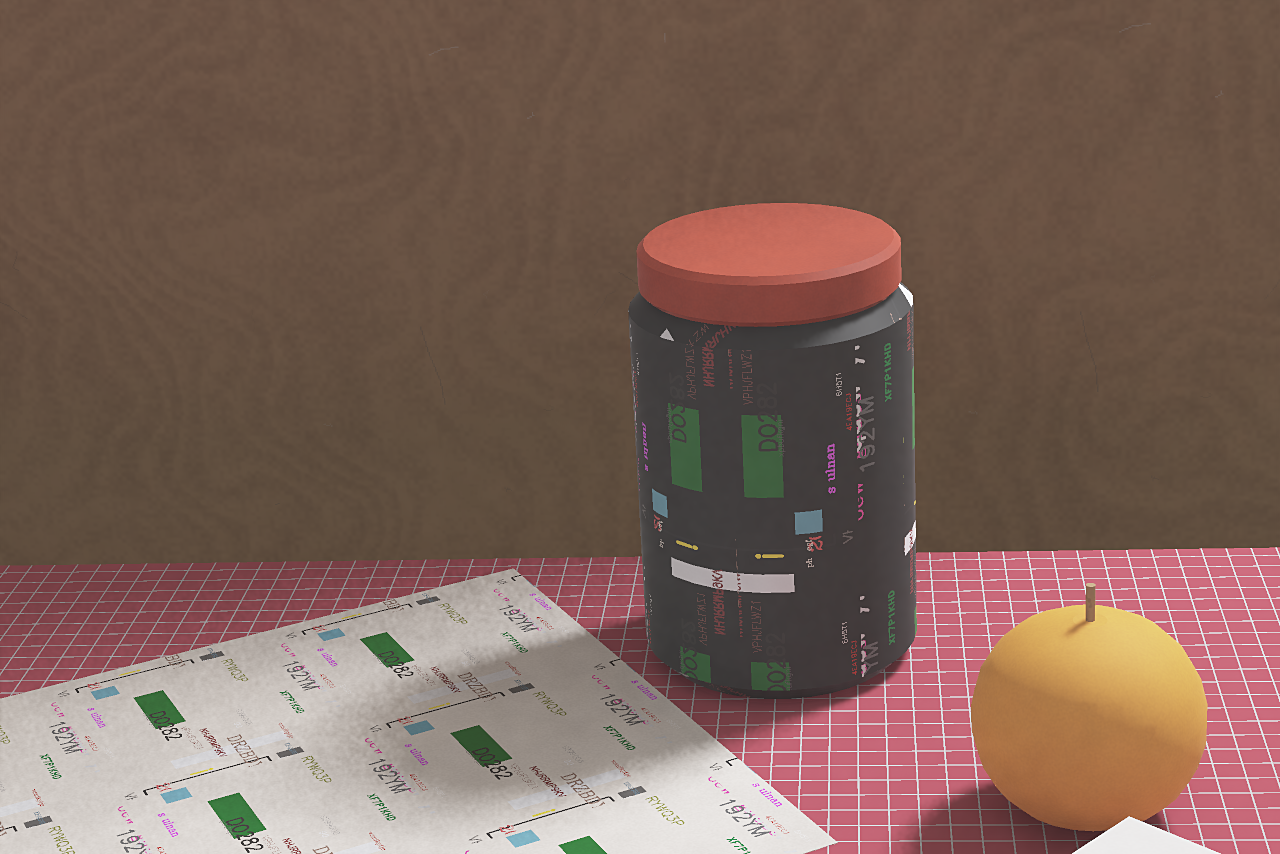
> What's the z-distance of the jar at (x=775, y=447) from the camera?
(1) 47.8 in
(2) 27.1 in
(2) 27.1 in
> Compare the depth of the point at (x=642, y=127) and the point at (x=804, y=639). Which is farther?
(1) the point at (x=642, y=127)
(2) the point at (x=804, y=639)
(1) the point at (x=642, y=127)
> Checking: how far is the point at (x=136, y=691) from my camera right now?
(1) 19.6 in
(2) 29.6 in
(2) 29.6 in
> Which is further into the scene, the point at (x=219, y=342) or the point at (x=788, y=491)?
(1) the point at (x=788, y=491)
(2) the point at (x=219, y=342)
(2) the point at (x=219, y=342)
